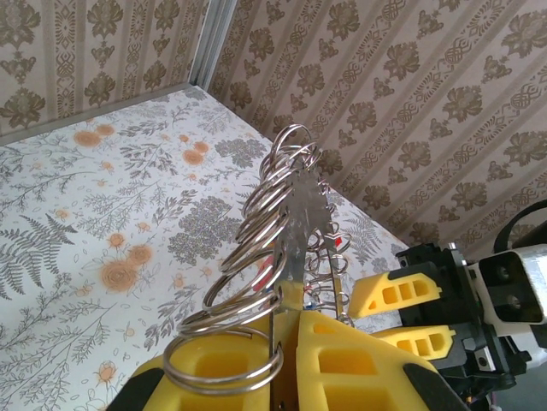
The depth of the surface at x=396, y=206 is 785 mm.
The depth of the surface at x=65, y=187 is 489 mm.
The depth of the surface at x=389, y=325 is 579 mm.
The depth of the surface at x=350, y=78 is 700 mm.
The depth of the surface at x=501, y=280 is 210 mm.
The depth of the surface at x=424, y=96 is 650 mm.
